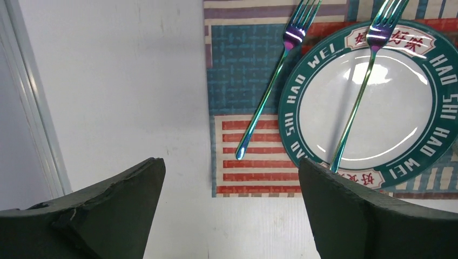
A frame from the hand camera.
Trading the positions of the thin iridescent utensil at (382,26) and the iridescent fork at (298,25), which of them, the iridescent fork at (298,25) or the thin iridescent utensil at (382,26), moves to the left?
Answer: The thin iridescent utensil.
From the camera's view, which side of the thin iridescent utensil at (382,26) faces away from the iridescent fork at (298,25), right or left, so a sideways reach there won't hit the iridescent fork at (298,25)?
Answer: Right.
